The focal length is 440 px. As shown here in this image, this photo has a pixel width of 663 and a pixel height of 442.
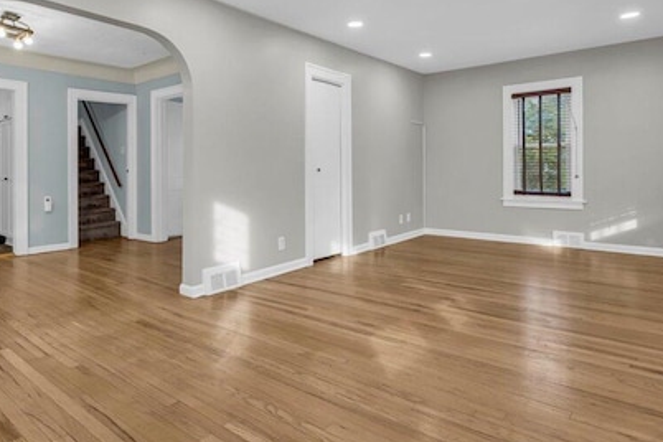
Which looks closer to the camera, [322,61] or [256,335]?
[256,335]

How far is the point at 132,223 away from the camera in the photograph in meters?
6.82

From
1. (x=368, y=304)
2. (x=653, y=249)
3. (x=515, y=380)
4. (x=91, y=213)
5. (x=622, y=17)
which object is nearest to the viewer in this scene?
(x=515, y=380)

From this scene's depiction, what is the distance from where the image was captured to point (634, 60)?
5.45 meters

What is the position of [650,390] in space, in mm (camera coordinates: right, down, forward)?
(1538, 801, 2346)

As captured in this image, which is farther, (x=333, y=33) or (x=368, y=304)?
(x=333, y=33)

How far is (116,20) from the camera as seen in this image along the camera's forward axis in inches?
117

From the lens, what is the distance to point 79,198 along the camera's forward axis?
275 inches

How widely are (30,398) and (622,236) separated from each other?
630 cm

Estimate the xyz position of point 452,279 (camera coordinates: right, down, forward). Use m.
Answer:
(1.17, 0.55, 4.48)

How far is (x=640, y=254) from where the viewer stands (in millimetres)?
5646

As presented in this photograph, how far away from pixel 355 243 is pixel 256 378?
3.49 meters

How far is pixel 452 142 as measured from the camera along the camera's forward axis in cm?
690

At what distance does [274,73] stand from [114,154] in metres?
4.14

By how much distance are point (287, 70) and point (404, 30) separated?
4.58 ft

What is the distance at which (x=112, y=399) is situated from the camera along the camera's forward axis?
2122 millimetres

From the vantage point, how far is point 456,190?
6959mm

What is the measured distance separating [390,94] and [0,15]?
187 inches

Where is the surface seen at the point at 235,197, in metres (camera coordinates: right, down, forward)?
(-0.91, -0.24, 4.04)

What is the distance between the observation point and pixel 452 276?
15.2 feet

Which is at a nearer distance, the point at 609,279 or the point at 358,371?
the point at 358,371

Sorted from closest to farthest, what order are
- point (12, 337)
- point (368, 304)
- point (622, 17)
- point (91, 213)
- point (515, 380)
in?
point (515, 380) → point (12, 337) → point (368, 304) → point (622, 17) → point (91, 213)

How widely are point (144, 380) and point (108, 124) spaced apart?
616 cm
